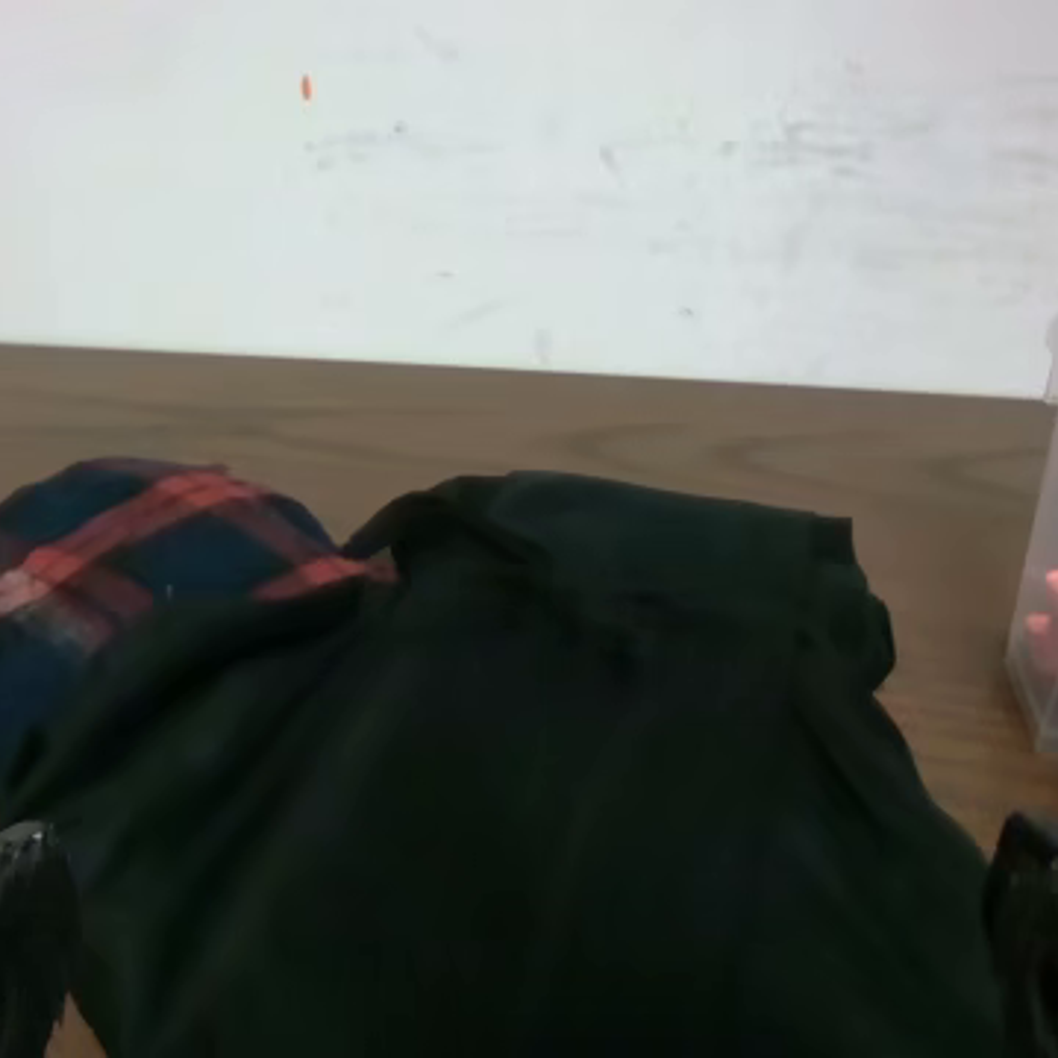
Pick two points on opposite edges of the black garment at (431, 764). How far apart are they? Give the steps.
True size ≈ 25.5 cm
Edge pixels: (22, 764), (915, 764)
Size in the image = 915 - 22 = 893 px
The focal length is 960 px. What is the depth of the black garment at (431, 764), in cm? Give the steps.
Depth = focal length * true size / size in the image = 960 * 25.5 / 893 = 27.4 cm
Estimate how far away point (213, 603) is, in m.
0.294
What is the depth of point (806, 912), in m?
0.237
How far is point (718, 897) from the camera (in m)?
0.241
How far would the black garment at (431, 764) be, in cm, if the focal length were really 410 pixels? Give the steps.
Depth = focal length * true size / size in the image = 410 * 25.5 / 893 = 11.7 cm
